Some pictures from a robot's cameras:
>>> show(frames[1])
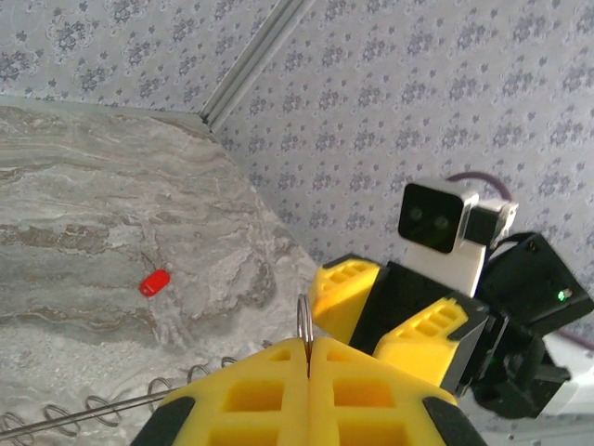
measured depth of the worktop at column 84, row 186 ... 48.6 centimeters
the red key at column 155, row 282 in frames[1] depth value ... 45.9 centimeters
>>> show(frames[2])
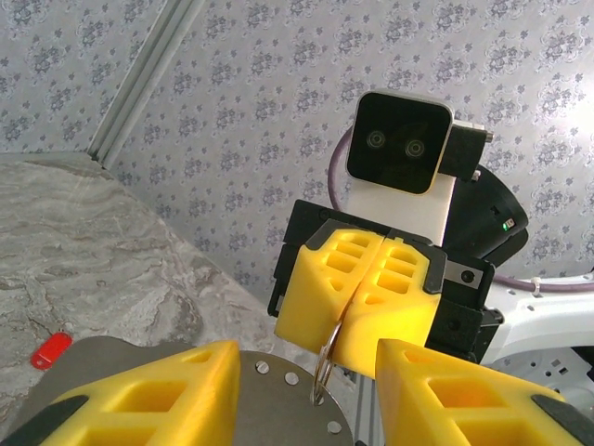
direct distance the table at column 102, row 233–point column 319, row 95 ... 45.8 centimeters
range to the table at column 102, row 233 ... 58.5 centimeters
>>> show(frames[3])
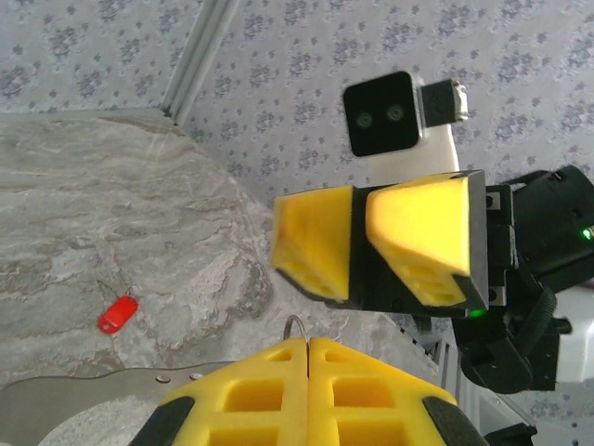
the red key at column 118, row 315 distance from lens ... 37.1 centimeters
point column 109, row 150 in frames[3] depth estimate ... 55.2 centimeters
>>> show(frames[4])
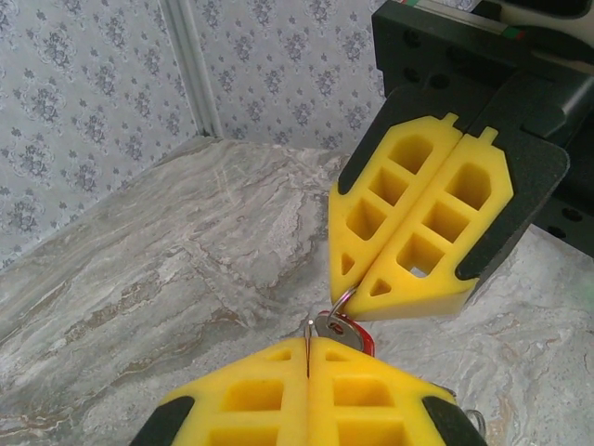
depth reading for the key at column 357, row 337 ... 11.6 centimeters
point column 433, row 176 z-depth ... 10.3 centimeters
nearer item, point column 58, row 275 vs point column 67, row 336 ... point column 67, row 336
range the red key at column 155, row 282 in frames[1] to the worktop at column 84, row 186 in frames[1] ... 16.6 centimeters
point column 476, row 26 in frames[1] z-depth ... 63.0 centimeters
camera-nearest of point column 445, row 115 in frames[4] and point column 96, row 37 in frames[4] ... point column 445, row 115 in frames[4]
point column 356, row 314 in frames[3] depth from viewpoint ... 60.8 centimeters
